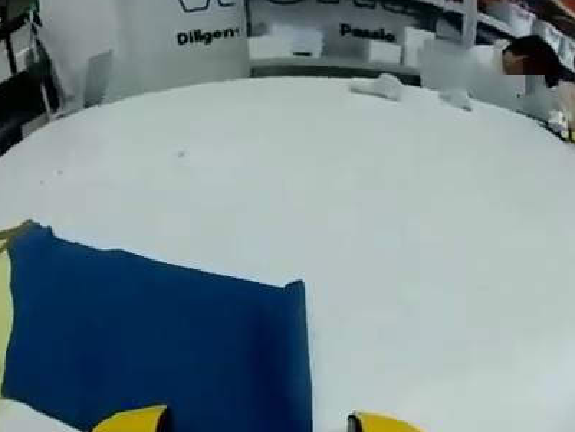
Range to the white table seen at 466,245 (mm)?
226 millimetres.
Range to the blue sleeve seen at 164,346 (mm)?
145 millimetres.
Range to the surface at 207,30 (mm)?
2064 millimetres.
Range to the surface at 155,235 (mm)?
235 millimetres.
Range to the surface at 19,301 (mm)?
165 millimetres.
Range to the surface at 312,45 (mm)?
1877 millimetres.
